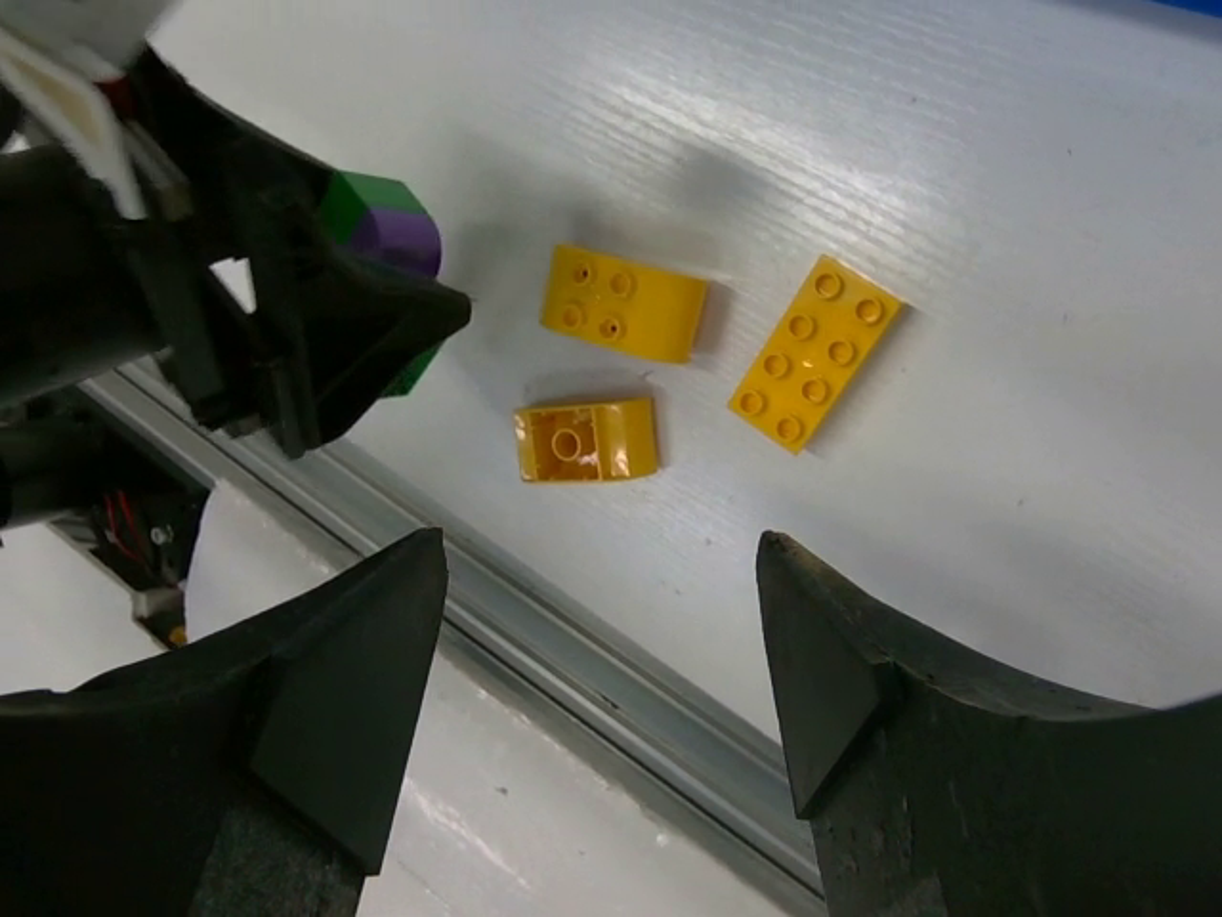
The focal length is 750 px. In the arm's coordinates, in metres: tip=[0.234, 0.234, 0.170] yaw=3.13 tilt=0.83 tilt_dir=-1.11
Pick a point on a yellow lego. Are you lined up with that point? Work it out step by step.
Yellow lego: at (617, 304)
Spot straight below the gripper: (783, 454)
Gap right in the image ~ -0.056 m
Gap up in the image ~ 0.053 m
Image right, in the arm's axes = (cos(yaw), sin(yaw)) = (cos(3.13), sin(3.13)) = (-1.000, 0.012)
Image up, in the arm's axes = (-sin(yaw), cos(yaw)) = (-0.012, -1.000)
Move = gap right * image right + gap up * image up = -0.056 * (-1.000, 0.012) + 0.053 * (-0.012, -1.000) = (0.055, -0.054) m
New position = tip + move = (0.234, 0.234) + (0.055, -0.054) = (0.289, 0.180) m
Distance to move = sqrt(0.055**2 + (-0.054)**2) = 0.077 m
Lined up (within 0.02 m)? 0.077 >= 0.02, so no
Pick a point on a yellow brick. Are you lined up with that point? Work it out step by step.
Yellow brick: at (583, 444)
Spot straight below the gripper: (783, 454)
Gap right in the image ~ -0.080 m
Gap up in the image ~ -0.001 m
Image right, in the arm's axes = (cos(yaw), sin(yaw)) = (cos(3.13), sin(3.13)) = (-1.000, 0.012)
Image up, in the arm's axes = (-sin(yaw), cos(yaw)) = (-0.012, -1.000)
Move = gap right * image right + gap up * image up = -0.080 * (-1.000, 0.012) + (-0.001) * (-0.012, -1.000) = (0.080, 0.000) m
New position = tip + move = (0.234, 0.234) + (0.080, 0.000) = (0.314, 0.234) m
Distance to move = sqrt(0.080**2 + 0.000**2) = 0.080 m
Lined up (within 0.02 m)? 0.080 >= 0.02, so no
